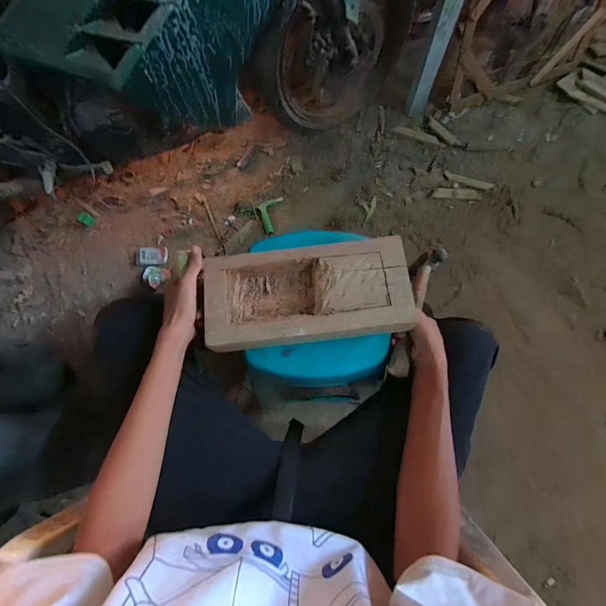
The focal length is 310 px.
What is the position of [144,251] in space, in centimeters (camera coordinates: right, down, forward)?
(-53.7, -17.5, 106.2)

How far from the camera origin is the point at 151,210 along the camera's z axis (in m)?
1.121

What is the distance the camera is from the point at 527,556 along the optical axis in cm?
77.7

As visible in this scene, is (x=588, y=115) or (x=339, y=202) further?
(x=588, y=115)

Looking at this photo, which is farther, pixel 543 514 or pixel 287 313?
pixel 543 514

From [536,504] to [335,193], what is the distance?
1072 millimetres

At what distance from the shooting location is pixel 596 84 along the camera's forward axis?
3.932 ft

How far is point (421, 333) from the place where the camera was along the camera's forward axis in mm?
441

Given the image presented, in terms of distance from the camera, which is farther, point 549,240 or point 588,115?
point 588,115

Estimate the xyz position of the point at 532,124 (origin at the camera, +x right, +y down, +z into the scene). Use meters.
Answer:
(0.848, -0.662, 1.158)

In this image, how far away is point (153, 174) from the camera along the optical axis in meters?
1.149

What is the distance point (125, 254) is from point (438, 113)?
127.3cm

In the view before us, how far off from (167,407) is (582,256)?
129.6cm

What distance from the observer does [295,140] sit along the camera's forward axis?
1195 mm

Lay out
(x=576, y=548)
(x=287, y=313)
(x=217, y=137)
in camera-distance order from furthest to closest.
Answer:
(x=217, y=137) → (x=576, y=548) → (x=287, y=313)

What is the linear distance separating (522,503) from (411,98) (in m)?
1.327

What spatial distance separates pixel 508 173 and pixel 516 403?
2.544ft

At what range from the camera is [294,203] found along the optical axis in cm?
110.5

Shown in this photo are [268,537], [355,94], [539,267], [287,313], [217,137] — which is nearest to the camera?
[268,537]

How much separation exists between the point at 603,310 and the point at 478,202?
509 millimetres

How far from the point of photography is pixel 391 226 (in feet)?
3.477

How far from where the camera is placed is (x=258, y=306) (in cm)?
47.0

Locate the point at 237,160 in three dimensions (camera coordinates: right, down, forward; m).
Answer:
(-0.240, -0.528, 1.156)
